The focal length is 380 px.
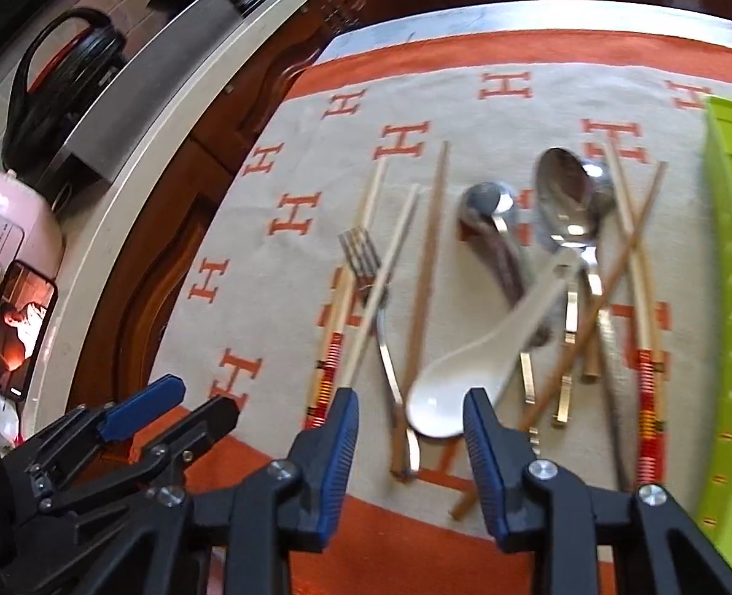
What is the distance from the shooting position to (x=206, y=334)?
12.36 inches

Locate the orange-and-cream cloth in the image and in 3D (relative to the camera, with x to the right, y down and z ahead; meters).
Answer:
(470, 579), at (0.049, 0.146, 0.148)

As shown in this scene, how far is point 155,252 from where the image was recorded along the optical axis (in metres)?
0.42

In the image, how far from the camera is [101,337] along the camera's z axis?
365 millimetres

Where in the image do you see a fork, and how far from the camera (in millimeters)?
(372, 277), 253 millimeters

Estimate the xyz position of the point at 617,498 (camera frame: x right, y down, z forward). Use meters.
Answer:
(0.056, 0.047, 0.063)

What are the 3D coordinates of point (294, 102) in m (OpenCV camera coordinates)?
(-0.097, -0.246, 0.427)

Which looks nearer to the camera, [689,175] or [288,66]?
[689,175]

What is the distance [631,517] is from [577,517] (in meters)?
0.02

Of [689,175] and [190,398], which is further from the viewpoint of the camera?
[190,398]

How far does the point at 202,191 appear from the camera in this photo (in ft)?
1.53

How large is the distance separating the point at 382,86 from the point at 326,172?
12.6 centimetres

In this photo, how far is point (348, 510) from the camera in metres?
0.19

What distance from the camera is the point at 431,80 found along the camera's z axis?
1.067 ft

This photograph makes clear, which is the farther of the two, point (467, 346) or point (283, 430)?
point (283, 430)

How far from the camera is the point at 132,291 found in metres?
0.40

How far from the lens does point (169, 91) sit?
0.42 metres

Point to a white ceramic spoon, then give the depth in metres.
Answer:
(470, 369), 0.197 metres

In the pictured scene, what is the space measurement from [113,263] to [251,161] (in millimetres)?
199

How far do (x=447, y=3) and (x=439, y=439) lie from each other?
110.8 cm
